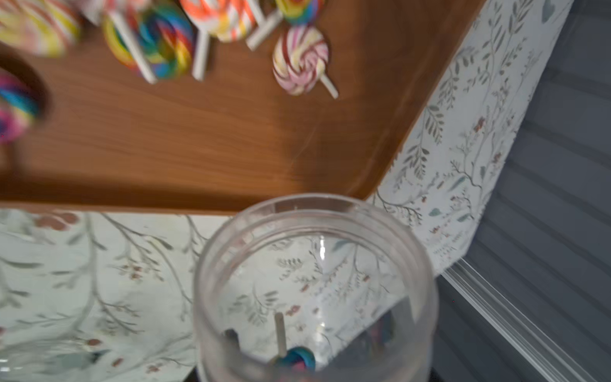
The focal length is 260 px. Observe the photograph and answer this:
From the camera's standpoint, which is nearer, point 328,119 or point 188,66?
point 188,66

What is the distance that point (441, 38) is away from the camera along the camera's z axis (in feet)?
0.52

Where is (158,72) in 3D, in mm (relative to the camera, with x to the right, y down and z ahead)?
(-54, -41, 100)

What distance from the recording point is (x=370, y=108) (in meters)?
0.16

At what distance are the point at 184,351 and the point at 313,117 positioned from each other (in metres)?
0.20

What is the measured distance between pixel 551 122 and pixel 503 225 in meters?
0.16

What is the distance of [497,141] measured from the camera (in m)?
0.28

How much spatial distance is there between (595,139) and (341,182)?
0.868ft

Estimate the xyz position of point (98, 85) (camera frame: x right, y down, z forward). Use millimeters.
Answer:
(-74, -35, 97)

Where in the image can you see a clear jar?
(314, 293)

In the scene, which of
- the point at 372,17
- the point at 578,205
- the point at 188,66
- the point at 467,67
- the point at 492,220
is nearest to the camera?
the point at 188,66

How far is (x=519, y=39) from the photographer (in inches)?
8.05

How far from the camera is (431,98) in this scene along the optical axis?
0.19 meters

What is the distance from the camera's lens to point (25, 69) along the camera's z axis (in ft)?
0.29

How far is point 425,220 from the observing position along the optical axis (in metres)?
0.30

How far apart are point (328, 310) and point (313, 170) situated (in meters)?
0.09

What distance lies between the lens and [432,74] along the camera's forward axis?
6.56 inches
